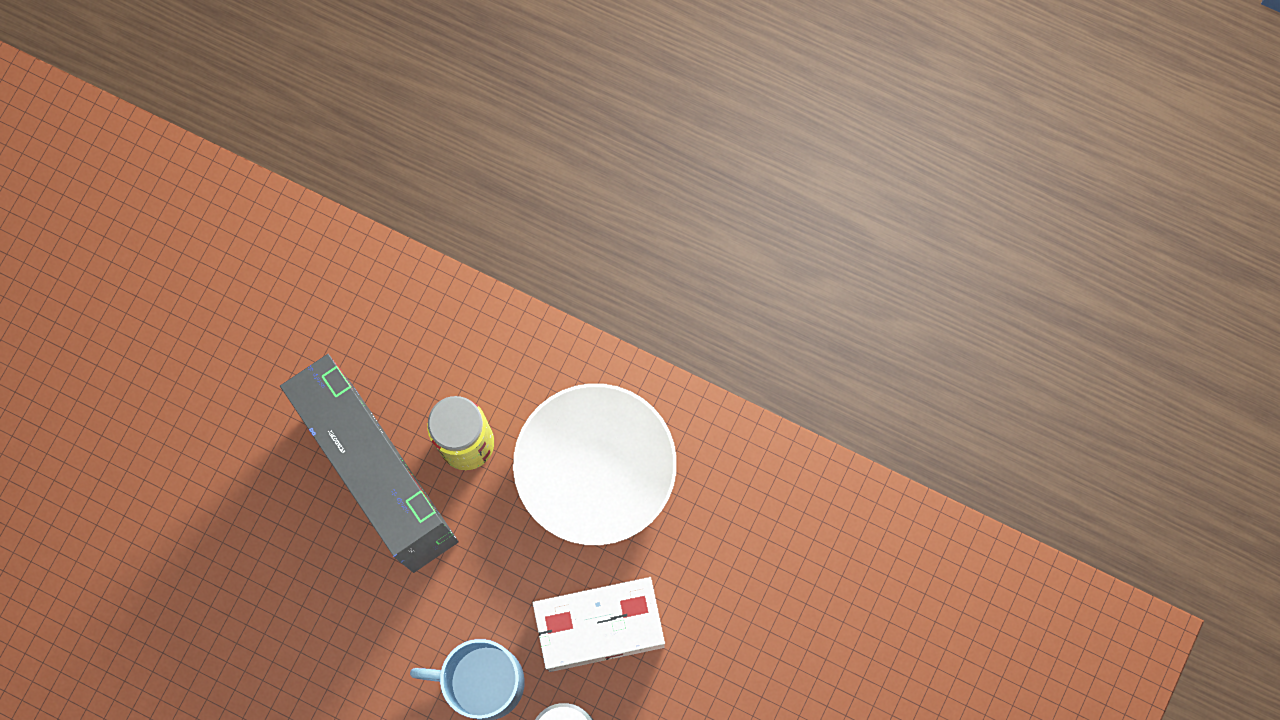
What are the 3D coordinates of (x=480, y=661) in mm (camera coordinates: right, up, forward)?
(-170, -322, 2021)

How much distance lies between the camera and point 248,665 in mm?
2026

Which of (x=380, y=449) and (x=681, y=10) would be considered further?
(x=681, y=10)

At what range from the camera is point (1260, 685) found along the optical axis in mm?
2749

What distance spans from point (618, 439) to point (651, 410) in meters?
0.066

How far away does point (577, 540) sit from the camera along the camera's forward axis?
1.995 metres

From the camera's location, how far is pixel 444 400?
195.2 cm

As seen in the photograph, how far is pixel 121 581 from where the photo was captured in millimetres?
2046

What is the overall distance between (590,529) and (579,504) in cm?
3.5

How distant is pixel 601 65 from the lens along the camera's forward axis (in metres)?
2.958

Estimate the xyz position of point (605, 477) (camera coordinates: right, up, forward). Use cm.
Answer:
(-3.8, -12.8, 206.2)

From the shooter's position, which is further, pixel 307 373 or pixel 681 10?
pixel 681 10

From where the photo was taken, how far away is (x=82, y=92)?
216.4 cm

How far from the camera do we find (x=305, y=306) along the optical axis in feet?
6.919

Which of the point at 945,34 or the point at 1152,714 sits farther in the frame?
the point at 945,34

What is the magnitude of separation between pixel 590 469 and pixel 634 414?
78 mm

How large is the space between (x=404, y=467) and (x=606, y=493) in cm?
25.5
